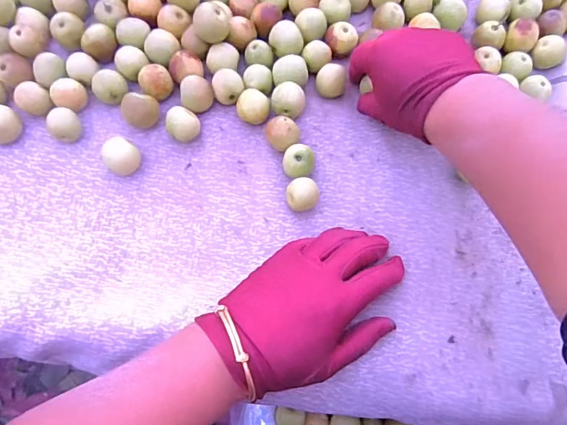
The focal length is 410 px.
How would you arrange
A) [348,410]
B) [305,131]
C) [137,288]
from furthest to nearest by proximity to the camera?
[305,131], [137,288], [348,410]

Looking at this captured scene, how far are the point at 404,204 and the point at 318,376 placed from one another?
16.8 centimetres

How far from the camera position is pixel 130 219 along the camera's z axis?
14.65 inches

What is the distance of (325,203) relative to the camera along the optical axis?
36.1 centimetres

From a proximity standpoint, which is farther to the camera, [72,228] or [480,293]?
[72,228]

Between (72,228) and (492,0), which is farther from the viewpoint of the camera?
(492,0)

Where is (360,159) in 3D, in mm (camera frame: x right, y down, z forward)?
(70, -47, 372)

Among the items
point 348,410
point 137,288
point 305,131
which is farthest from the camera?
point 305,131

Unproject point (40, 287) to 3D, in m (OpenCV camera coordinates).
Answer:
(-0.193, 0.061, 0.333)

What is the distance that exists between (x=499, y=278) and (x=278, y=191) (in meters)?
0.202

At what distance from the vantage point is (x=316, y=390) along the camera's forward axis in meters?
0.303

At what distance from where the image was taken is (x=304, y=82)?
388 mm

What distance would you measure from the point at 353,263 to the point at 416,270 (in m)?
0.067

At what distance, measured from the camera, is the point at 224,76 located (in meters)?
0.381

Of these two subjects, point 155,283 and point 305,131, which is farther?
point 305,131

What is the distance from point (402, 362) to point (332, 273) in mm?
90

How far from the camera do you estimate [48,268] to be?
0.350 metres

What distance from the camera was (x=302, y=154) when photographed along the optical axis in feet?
1.152

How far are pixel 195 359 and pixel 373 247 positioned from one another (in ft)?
0.498

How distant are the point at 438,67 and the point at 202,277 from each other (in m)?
0.244

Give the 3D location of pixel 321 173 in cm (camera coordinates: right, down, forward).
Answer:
(3.5, -3.3, 37.0)

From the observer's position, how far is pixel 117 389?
22.9cm

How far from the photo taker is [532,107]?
248 millimetres
